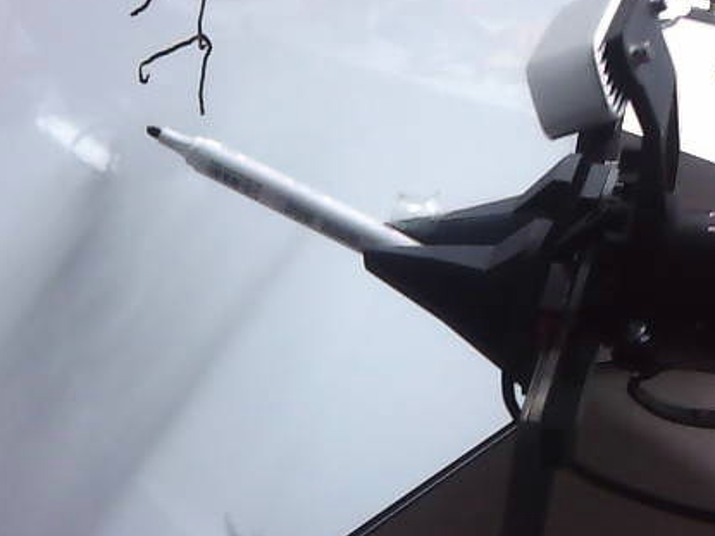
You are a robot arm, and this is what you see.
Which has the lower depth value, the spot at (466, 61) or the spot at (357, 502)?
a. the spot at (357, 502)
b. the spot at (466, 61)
b.
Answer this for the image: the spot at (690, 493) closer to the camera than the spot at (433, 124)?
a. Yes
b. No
b.
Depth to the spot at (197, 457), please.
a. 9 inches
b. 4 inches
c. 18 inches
c.
